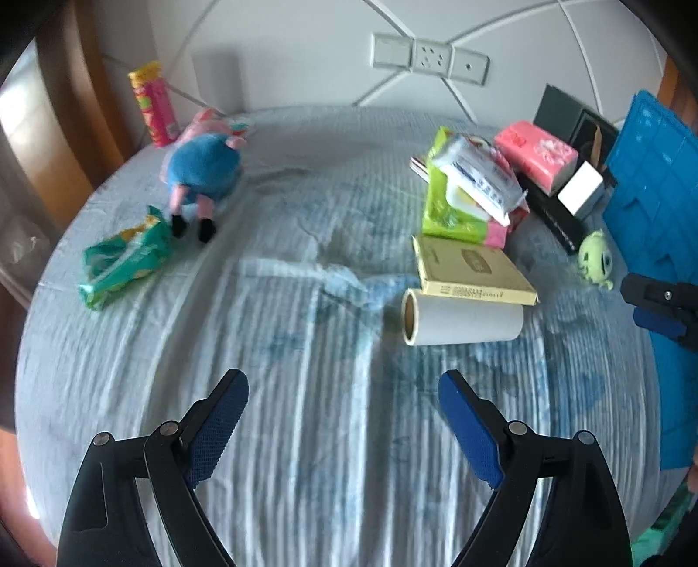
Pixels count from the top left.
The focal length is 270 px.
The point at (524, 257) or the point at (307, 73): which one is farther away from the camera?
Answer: the point at (307, 73)
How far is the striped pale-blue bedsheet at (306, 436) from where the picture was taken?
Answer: approximately 0.186 m
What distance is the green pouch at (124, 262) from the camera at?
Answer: approximately 0.223 m
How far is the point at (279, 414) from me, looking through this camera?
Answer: approximately 0.193 m
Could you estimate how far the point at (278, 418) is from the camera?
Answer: approximately 0.192 m
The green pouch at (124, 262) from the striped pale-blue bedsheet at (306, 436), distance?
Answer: approximately 0.260 m
